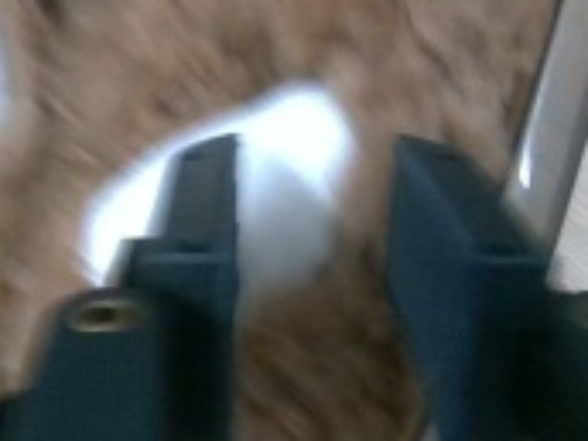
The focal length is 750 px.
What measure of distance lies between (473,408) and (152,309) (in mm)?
36

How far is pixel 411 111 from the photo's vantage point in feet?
0.381

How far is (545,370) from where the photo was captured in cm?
7.4

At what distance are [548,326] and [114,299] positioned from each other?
0.139ft

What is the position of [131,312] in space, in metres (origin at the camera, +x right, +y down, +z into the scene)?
(-0.015, 0.008, 0.068)

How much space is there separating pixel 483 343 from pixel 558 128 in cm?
5.1

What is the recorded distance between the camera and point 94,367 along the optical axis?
61mm

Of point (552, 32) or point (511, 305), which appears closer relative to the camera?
point (511, 305)

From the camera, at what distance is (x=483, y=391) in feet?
0.266

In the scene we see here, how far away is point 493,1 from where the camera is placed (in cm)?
12.5

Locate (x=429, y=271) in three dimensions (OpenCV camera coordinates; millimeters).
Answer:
(15, 6, 87)

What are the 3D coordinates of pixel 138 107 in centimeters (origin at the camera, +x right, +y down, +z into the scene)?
(-3.0, -2.1, 13.8)

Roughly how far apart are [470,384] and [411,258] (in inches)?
0.69

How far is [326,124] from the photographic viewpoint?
12.3cm

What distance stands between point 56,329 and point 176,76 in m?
0.084

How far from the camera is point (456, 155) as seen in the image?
0.317 ft

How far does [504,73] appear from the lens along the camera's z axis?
0.402 feet

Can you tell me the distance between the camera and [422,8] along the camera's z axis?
0.128 meters

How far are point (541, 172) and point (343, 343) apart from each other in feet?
0.111
